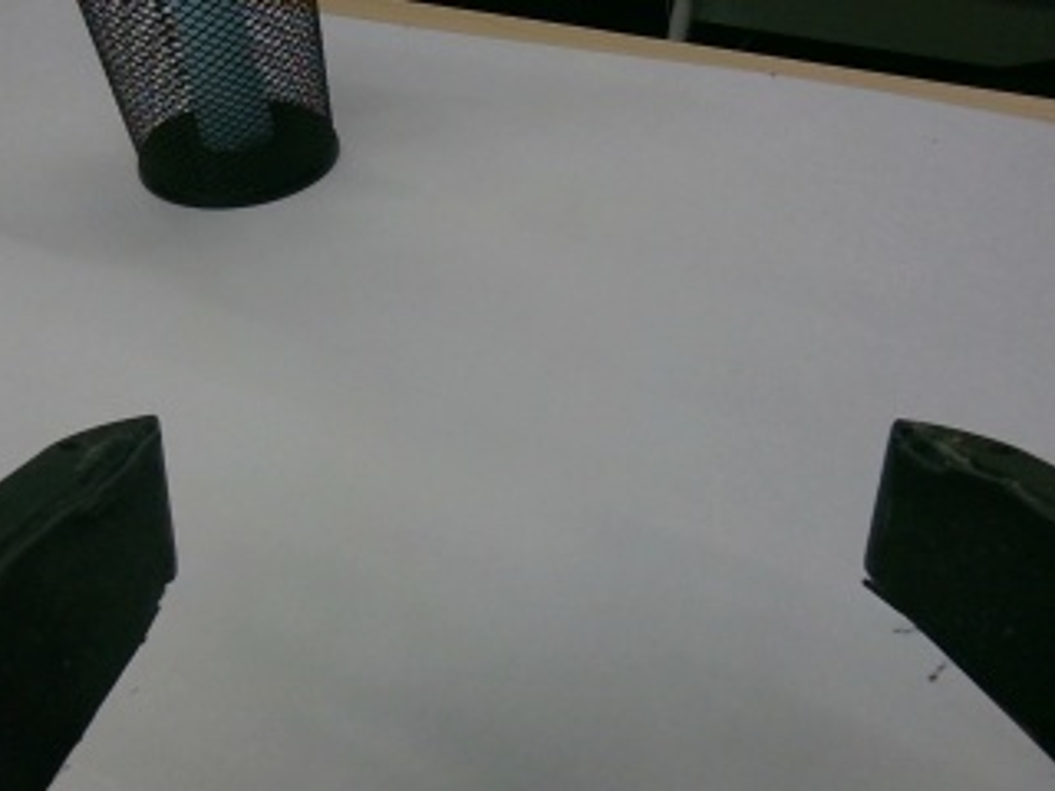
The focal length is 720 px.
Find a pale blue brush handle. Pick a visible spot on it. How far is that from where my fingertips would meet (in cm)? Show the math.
Where the fingertips would meet: at (510, 436), depth ≈ 11.2 cm
Pale blue brush handle: at (229, 107), depth ≈ 25.0 cm
Ahead = object depth − fingertip depth = 25.0 − 11.2 = 13.8 cm
Right of the fingertips ≈ -8.7 cm
Down from the fingertips ≈ -10.7 cm
Distance = √(ahead² + right² + down²) = √(13.8² + (-8.7)² + (-10.7)²) = 19.5 cm
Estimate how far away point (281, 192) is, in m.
0.278
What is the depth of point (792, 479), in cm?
18.4
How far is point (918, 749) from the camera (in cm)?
13.9
